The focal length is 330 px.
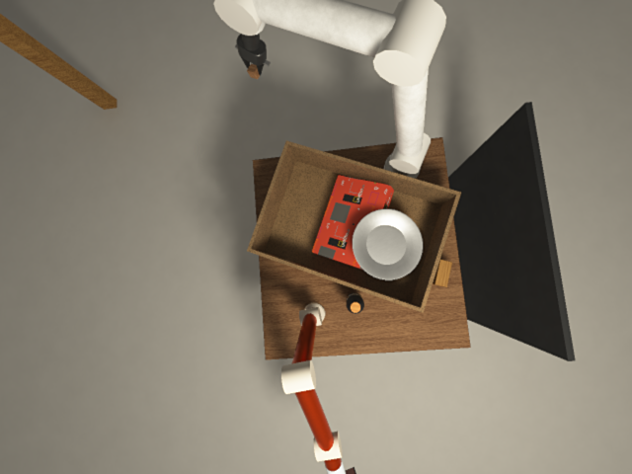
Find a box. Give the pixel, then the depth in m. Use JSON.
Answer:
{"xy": [348, 216], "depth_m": 1.156}

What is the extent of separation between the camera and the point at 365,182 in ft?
3.787

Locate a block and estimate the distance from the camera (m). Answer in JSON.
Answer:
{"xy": [442, 274], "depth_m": 1.131}

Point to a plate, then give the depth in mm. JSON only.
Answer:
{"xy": [387, 244], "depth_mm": 1095}

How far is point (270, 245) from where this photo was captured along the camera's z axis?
4.127 ft

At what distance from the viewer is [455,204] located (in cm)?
103.7

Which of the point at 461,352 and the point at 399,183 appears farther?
the point at 461,352

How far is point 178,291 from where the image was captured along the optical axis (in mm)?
2156

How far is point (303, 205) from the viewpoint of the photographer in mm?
1260

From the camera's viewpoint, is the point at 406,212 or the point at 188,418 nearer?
the point at 406,212

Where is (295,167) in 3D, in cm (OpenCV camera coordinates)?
(-7.9, -27.3, 128.0)

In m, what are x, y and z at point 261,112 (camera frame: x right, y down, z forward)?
(-0.373, -0.851, 2.227)

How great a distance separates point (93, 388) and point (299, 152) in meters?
2.152

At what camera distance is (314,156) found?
114.9 cm

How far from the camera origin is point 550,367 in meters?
1.875

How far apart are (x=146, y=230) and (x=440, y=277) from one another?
76.18 inches

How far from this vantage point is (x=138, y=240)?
222.3cm

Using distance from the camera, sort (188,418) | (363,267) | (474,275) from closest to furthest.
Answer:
(363,267) < (474,275) < (188,418)

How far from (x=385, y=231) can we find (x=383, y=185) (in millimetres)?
162

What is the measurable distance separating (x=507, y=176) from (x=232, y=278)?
5.346 ft
